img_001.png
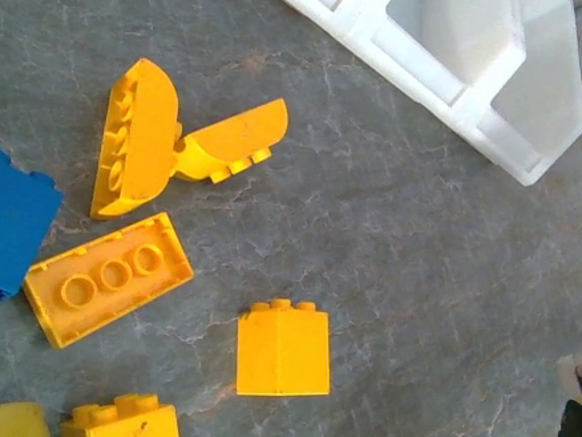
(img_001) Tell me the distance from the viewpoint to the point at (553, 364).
About 47.6 cm.

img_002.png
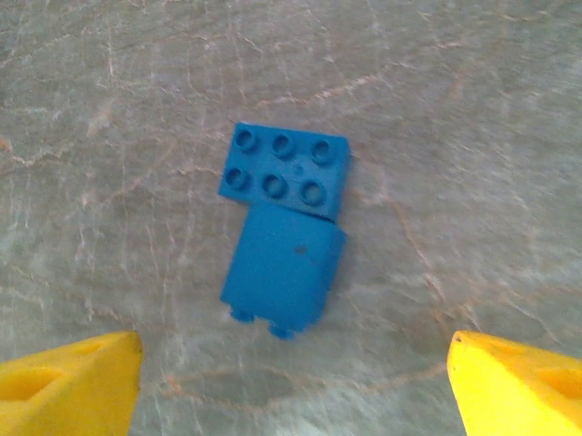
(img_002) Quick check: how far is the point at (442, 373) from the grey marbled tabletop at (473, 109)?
Estimated: 10.3 cm.

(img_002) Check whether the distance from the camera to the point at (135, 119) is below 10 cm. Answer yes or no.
no

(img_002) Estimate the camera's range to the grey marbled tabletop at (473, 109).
Somewhere near 14.2 cm.

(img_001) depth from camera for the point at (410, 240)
Roughly 36.8 cm from the viewpoint.

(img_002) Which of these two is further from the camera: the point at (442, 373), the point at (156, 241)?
The point at (156, 241) is deeper.

